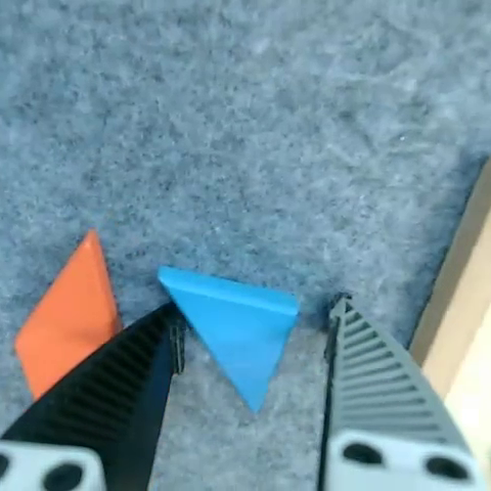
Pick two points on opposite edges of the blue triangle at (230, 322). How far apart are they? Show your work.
Real size ≈ 2.2 cm
Edge pixels: (203, 343), (275, 290)
Size in the image = √((275 − 203)² + (343 − 290)²) = 89 px
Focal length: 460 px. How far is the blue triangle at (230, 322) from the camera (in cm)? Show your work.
Distance from the camera = focal length × real size ÷ size in the image = 460 × 2.2 ÷ 89 = 11.4 cm
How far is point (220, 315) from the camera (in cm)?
10.8
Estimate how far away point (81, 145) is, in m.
0.10
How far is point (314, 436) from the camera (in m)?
0.13
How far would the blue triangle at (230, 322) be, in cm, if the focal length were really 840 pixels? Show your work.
Distance from the camera = focal length × real size ÷ size in the image = 840 × 2.2 ÷ 89 = 20.8 cm
